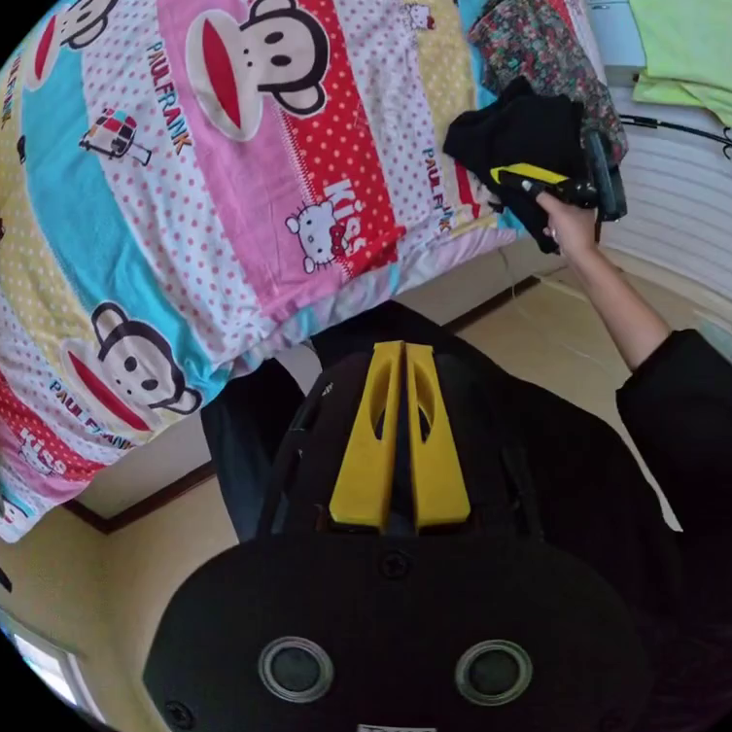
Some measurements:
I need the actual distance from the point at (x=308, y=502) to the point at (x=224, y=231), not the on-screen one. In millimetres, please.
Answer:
Best guess: 330 mm.
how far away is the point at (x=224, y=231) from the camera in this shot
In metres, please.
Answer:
Looks like 0.285 m.
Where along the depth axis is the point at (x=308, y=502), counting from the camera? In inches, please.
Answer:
2.7 in from the camera.
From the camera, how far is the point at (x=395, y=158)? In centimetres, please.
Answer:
Roughly 31.4 cm from the viewpoint.
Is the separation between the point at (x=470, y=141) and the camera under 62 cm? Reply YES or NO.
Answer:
YES.
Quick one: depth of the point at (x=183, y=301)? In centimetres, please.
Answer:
The depth is 30.5 cm.
